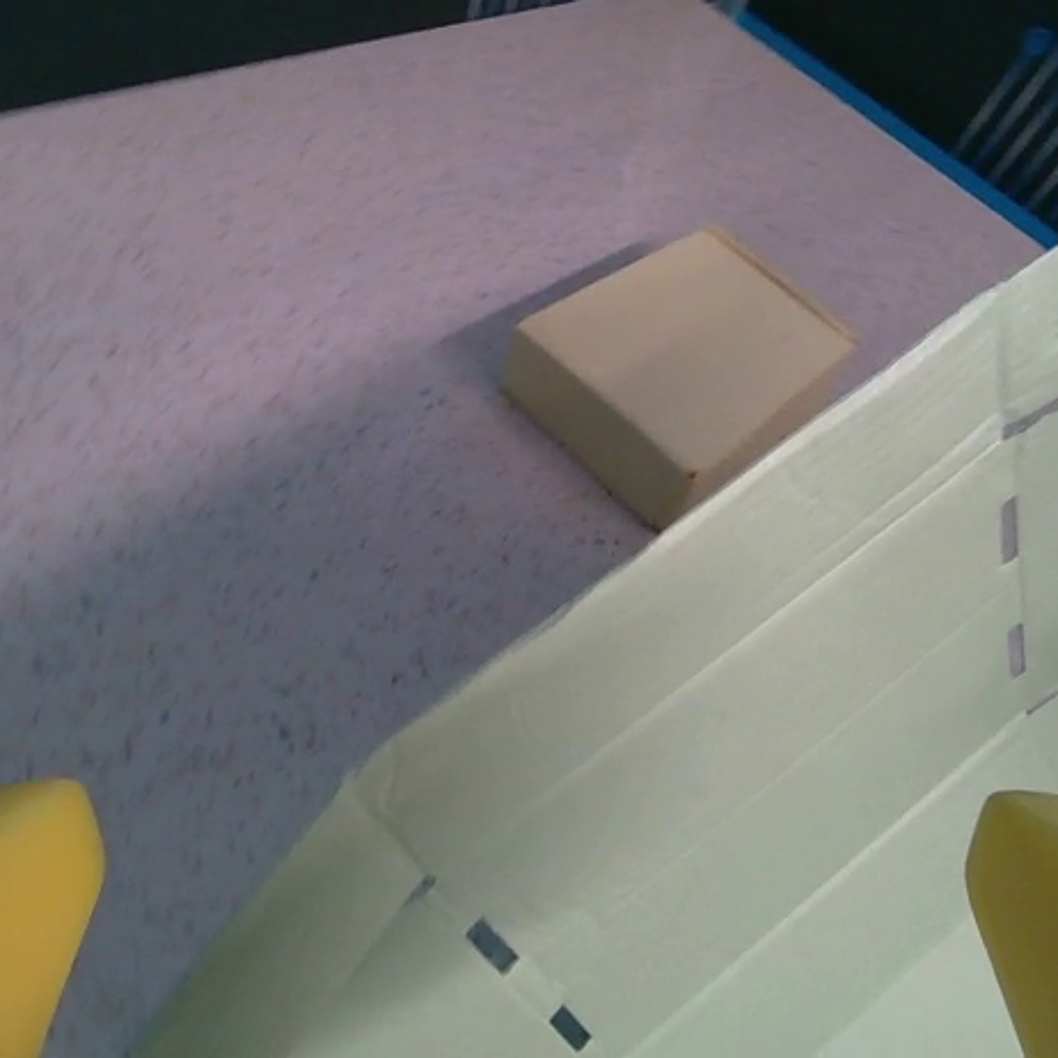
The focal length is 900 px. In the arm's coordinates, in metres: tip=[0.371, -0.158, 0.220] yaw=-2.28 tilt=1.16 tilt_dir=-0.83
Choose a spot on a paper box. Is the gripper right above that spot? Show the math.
Paper box: at (674, 369)
Spot straight below the gripper: (402, 995)
Gap right in the image ~ 0.108 m
Gap up in the image ~ 0.267 m
Image right, in the arm's axes = (cos(yaw), sin(yaw)) = (cos(-2.28), sin(-2.28)) = (-0.651, -0.759)
Image up, in the arm's axes = (-sin(yaw), cos(yaw)) = (0.759, -0.651)
Move = gap right * image right + gap up * image up = 0.108 * (-0.651, -0.759) + 0.267 * (0.759, -0.651) = (0.132, -0.256) m
New position = tip + move = (0.371, -0.158) + (0.132, -0.256) = (0.503, -0.414) m
Length of the move = sqrt(0.132**2 + (-0.256)**2) = 0.288 m
Lined up (within 0.02 m)? 0.288 >= 0.02, so no
